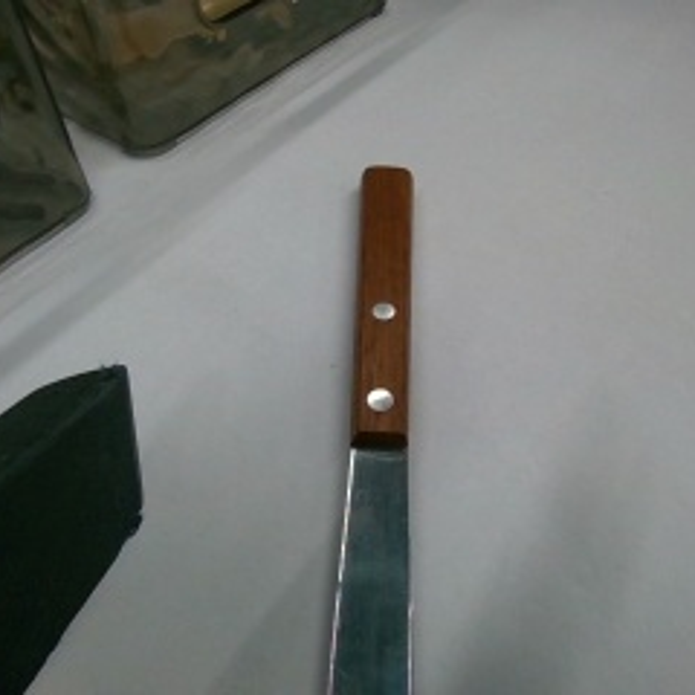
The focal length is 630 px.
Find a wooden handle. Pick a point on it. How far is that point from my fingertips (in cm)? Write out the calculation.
Where the fingertips would meet: pixel (441, 388), depth ≈ 11.4 cm
Wooden handle: pixel (380, 346), depth ≈ 15.5 cm
Ahead = object depth - fingertip depth = 15.5 - 11.4 = 4.1 cm
Right of the fingertips ≈ -1.1 cm
Down from the fingertips ≈ -0.8 cm
Straight-line distance = √(ahead² + right² + down²) = √(4.1² + (-1.1)² + (-0.8)²) = 4.3 cm
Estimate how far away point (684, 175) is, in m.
0.22
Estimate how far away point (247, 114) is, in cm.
23.0
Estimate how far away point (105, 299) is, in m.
0.17
